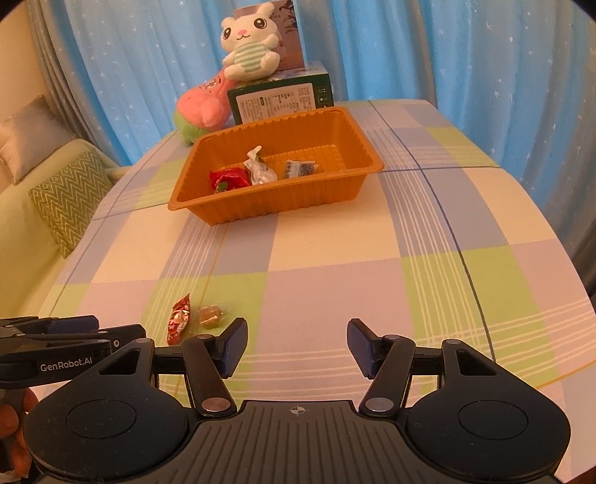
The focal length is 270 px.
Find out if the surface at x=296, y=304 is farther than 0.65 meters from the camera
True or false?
false
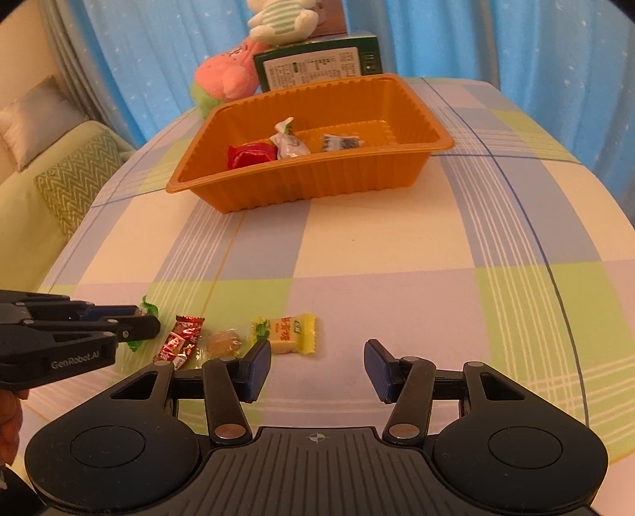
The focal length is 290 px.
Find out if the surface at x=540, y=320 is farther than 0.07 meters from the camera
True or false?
true
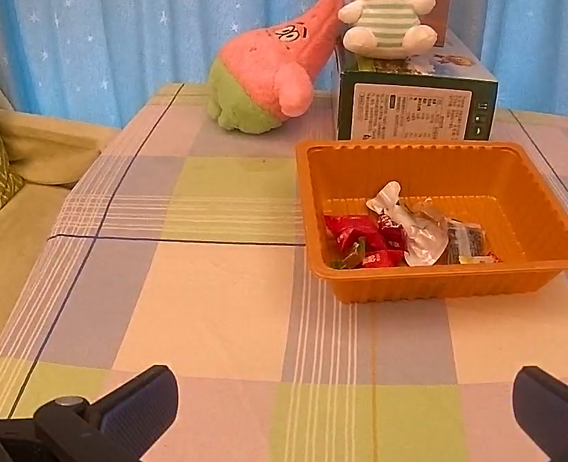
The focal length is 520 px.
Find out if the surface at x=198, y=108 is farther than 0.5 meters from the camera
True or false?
true
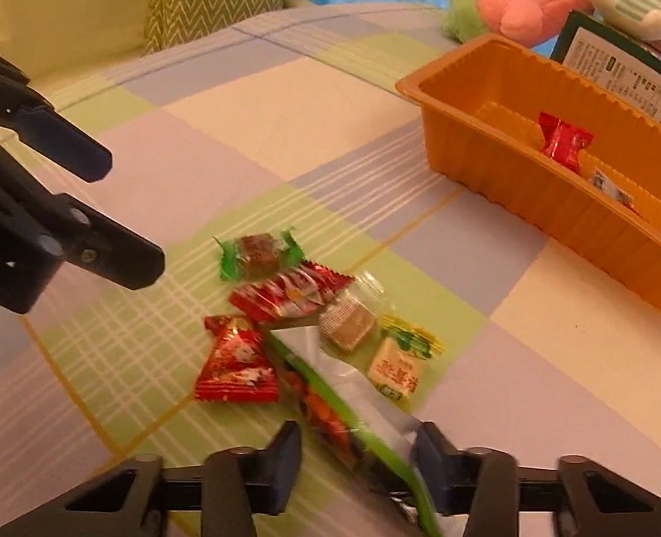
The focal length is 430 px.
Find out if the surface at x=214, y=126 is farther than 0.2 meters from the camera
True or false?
true
